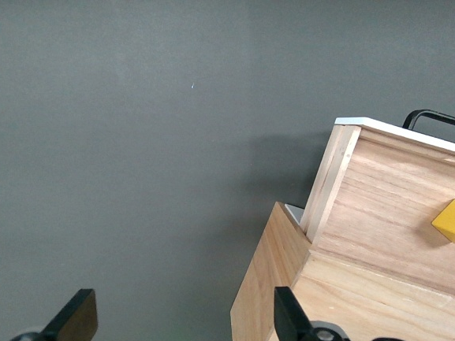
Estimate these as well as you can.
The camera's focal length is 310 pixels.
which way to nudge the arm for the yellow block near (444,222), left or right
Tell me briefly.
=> Hmm, right.
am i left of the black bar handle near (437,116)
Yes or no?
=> Yes
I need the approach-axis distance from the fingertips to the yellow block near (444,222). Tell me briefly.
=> 26.1 cm along the approach axis.
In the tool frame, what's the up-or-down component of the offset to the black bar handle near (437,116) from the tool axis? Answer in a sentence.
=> Shift 13.9 cm up to line up.
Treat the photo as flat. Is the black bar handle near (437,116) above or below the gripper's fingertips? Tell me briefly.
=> The black bar handle near (437,116) appears above the gripper's fingertips in the photo.
